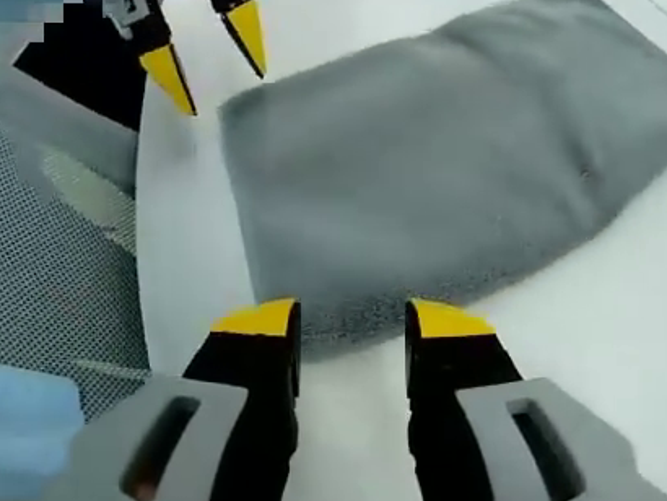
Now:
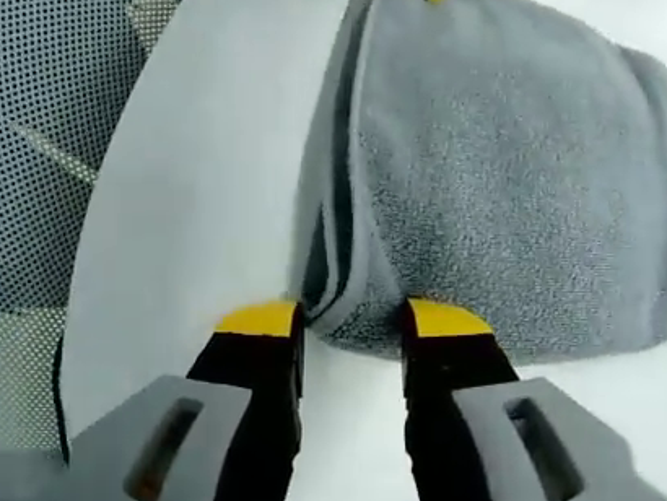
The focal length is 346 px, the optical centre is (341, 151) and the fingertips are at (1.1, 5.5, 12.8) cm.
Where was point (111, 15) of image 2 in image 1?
[95, 243]
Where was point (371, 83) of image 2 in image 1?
[251, 201]
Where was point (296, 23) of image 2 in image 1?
[201, 176]
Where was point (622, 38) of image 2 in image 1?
[437, 20]
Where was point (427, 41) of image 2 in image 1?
[271, 140]
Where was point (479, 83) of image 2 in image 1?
[321, 149]
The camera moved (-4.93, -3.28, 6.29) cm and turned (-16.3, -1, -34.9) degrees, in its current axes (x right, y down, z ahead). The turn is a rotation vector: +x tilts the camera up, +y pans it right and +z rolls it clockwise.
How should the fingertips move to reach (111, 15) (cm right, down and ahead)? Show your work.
In image 1: (95, 243)
Lens distortion: too large to triangulate
Depth: about 15.3 cm
Right of the camera: about -13.1 cm
Down from the camera: about -7.8 cm
Offset = (right, down, depth) - fingertips = (-13.1, -7.8, 15.3) - (1.1, 5.5, 12.8) = (-14.2, -13.3, 2.5) cm
Is that point where the fingertips would close? no
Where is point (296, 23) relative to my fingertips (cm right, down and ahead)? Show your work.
In image 1: (201, 176)
Lens distortion: too large to triangulate
Depth: about 16.2 cm
Right of the camera: about -2.2 cm
Down from the camera: about -6.4 cm
Offset = (right, down, depth) - fingertips = (-2.2, -6.4, 16.2) - (1.1, 5.5, 12.8) = (-3.3, -11.9, 3.4) cm
Is that point where the fingertips would close? no
